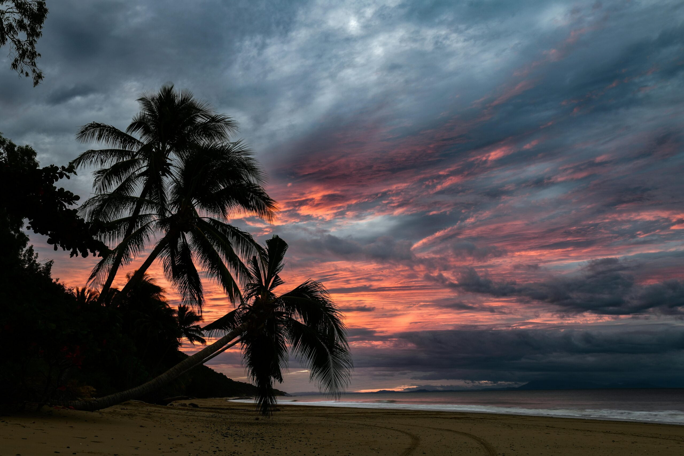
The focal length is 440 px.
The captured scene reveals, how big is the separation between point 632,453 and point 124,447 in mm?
10442

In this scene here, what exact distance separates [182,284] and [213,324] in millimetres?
2229

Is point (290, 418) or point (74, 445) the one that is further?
point (290, 418)

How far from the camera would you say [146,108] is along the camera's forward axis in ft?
51.3

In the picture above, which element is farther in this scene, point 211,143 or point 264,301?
point 211,143

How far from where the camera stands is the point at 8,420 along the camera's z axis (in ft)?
21.6

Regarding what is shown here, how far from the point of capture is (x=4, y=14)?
9258 mm

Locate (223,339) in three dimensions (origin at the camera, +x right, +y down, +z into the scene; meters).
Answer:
(-3.24, 3.04, 12.00)

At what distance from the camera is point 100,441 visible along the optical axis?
6.31 metres

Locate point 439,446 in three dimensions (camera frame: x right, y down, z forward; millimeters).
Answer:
(2177, 4864, 9750)

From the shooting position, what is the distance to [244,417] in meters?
16.1

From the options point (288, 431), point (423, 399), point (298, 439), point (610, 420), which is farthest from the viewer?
point (423, 399)

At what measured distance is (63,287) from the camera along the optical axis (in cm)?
884

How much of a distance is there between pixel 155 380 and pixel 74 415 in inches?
79.9

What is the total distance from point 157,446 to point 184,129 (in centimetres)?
1144

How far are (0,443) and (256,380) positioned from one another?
9.48 meters

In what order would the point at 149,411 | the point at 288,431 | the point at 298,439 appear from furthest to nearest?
the point at 149,411 → the point at 288,431 → the point at 298,439

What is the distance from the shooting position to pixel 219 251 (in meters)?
13.4

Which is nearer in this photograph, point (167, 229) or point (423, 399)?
point (167, 229)

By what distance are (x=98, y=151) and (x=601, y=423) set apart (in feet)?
70.7

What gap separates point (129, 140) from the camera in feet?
49.5

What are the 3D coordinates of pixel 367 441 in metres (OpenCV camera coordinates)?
(0.58, 4.90, 10.07)

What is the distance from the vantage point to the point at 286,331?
1374 cm
